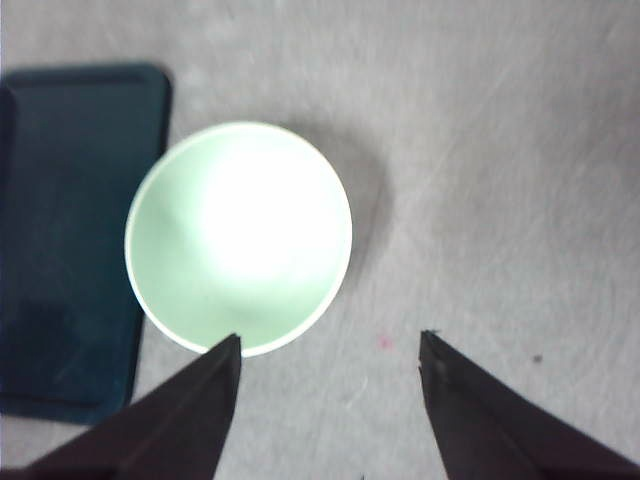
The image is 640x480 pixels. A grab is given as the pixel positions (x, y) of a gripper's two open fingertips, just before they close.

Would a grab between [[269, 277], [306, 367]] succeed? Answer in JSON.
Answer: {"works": true}

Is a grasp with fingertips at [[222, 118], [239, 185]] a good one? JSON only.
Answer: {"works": true}

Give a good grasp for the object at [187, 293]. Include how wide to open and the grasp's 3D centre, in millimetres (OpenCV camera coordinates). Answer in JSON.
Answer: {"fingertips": [[278, 183], [302, 133]], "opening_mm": 37, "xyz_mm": [-25, -53, 296]}

